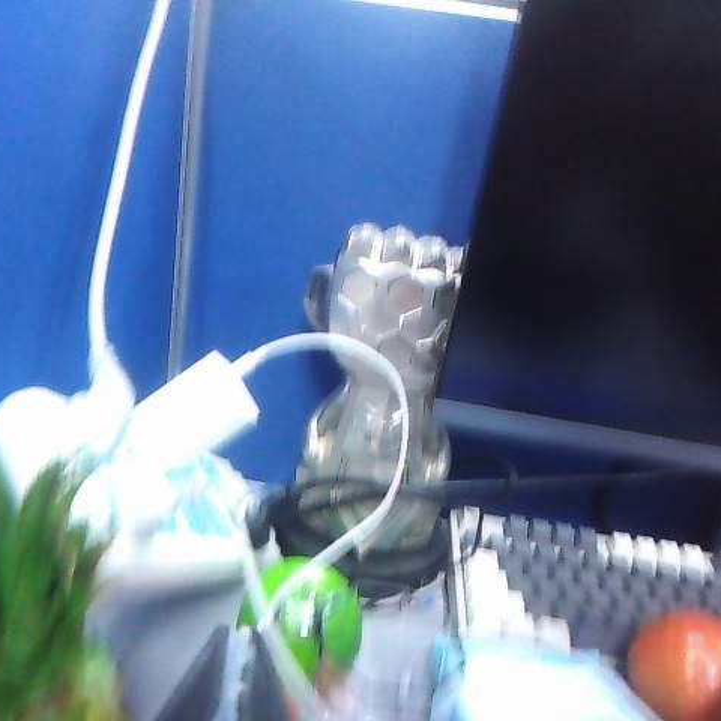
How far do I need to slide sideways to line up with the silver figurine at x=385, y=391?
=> About 6.6 centimeters to the right, I think.
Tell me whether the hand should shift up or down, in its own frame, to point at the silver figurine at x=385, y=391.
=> You'd move down.
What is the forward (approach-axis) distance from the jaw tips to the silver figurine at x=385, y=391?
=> Around 36.8 centimeters to go.
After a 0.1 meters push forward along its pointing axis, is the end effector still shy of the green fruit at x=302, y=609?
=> Yep
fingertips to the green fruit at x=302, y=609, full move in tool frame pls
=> Move 0.6 centimeters to the right, 25.8 centimeters down and 23.0 centimeters forward.
